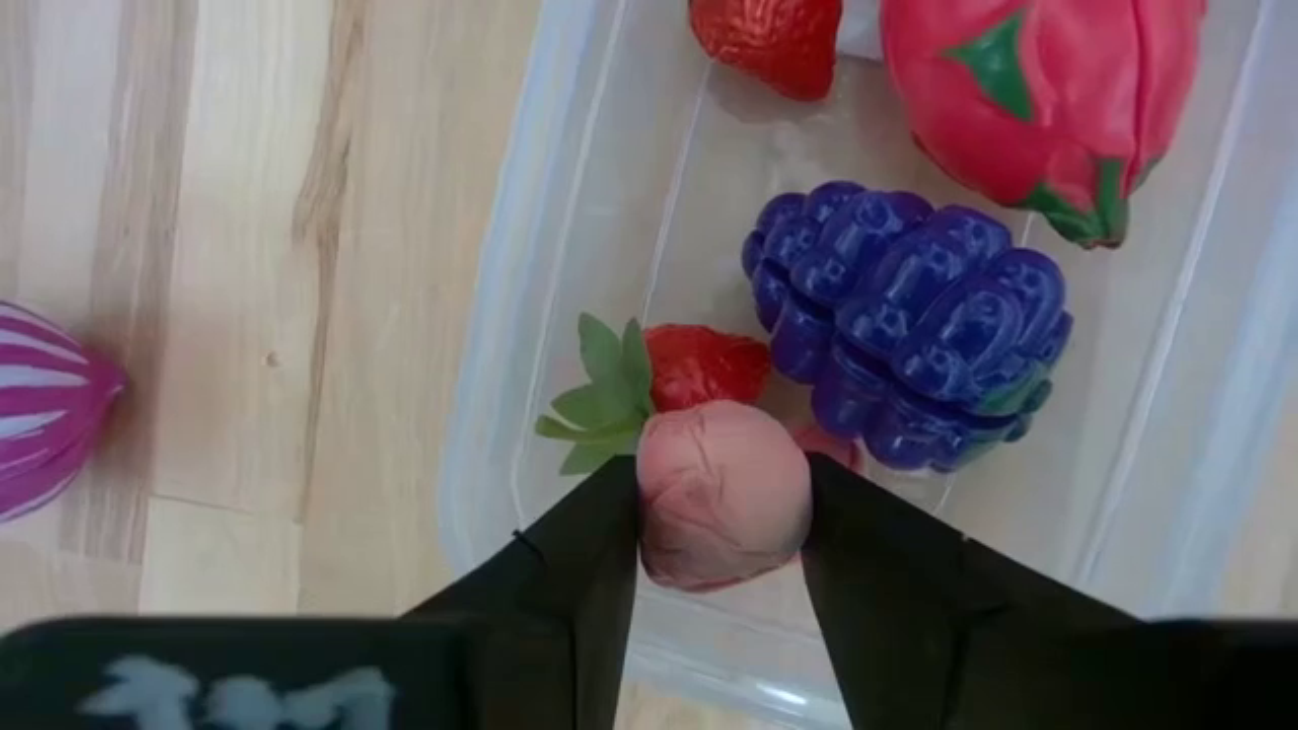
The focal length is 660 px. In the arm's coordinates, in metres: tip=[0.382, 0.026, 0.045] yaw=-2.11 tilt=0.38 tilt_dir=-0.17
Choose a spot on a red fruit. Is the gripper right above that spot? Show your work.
Red fruit: at (710, 363)
Spot straight below the gripper: (712, 478)
Error right in the image ≈ -0.002 m
Error up in the image ≈ 0.019 m
Image right, in the arm's axes = (cos(yaw), sin(yaw)) = (cos(-2.11), sin(-2.11)) = (-0.513, -0.858)
Image up, in the arm's axes = (-sin(yaw), cos(yaw)) = (0.858, -0.513)
Move = error right * image right + error up * image up = -0.002 * (-0.513, -0.858) + 0.019 * (0.858, -0.513) = (0.017, -0.008) m
Target = tip + move = (0.382, 0.026) + (0.017, -0.008) = (0.399, 0.018) m
Distance to move = sqrt(0.017^2 + (-0.008)^2) = 0.019 m
Lined up (within 0.02 m)? 0.019 < 0.02, so yes
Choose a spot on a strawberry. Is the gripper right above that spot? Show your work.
Strawberry: at (767, 37)
Spot straight below the gripper: (712, 478)
Error right in the image ≈ 0.009 m
Error up in the image ≈ 0.084 m
Image right, in the arm's axes = (cos(yaw), sin(yaw)) = (cos(-2.11), sin(-2.11)) = (-0.513, -0.858)
Image up, in the arm's axes = (-sin(yaw), cos(yaw)) = (0.858, -0.513)
Move = error right * image right + error up * image up = 0.009 * (-0.513, -0.858) + 0.084 * (0.858, -0.513) = (0.067, -0.051) m
Target = tip + move = (0.382, 0.026) + (0.067, -0.051) = (0.449, -0.025) m
Distance to move = sqrt(0.067^2 + (-0.051)^2) = 0.084 m
Lined up (within 0.02 m)? 0.084 >= 0.02, so no
